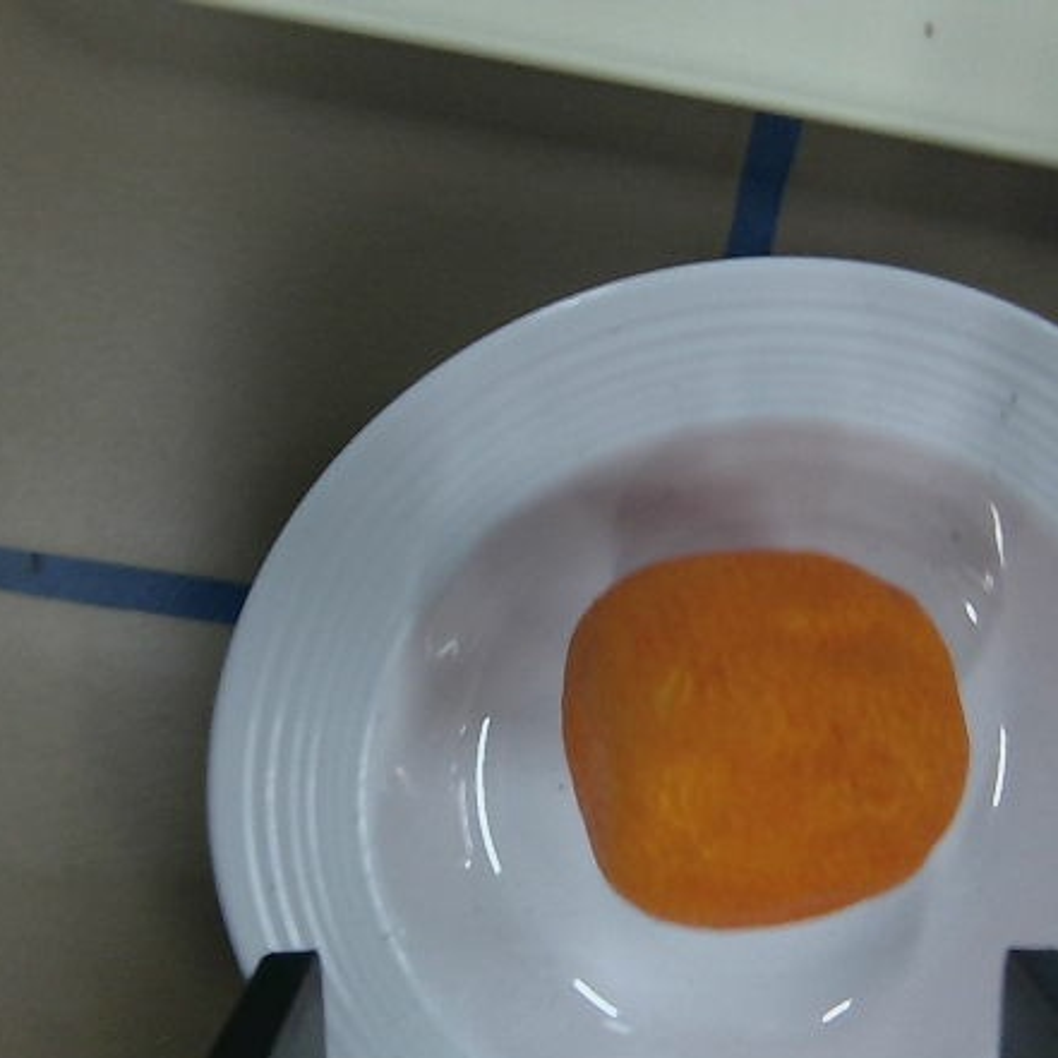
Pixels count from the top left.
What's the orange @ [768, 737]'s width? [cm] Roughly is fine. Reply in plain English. To fit around the orange @ [768, 737], the fingers should spread 7 centimetres.
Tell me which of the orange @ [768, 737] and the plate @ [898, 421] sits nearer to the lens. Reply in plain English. Of the orange @ [768, 737] and the plate @ [898, 421], the shallower in depth is the orange.
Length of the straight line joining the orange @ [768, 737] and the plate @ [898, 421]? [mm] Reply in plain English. The Euclidean distance from the orange @ [768, 737] to the plate @ [898, 421] measures 71 millimetres.
